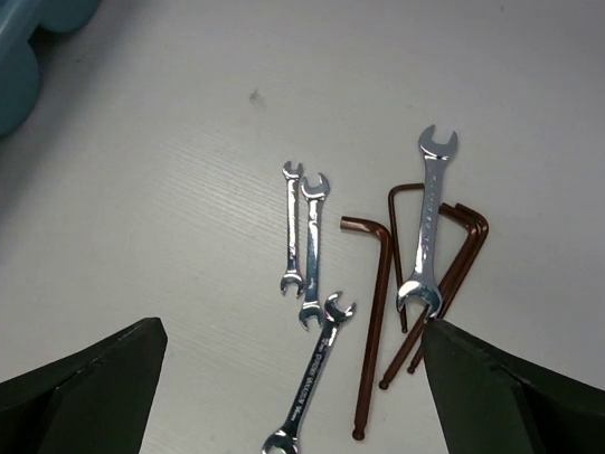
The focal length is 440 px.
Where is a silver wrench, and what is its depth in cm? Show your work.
Position in the image: (285, 438)
Opposite edges: (281, 450), (341, 311)
Span in the image = √((341 − 281)² + (450 − 311)²) = 151 px
Actual span ≈ 12.0 cm
Distance = focal length × actual span / span in the image = 440 × 12.0 / 151 = 35.0 cm
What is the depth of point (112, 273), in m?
0.392
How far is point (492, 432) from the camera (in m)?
0.096
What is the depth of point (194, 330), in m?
0.374
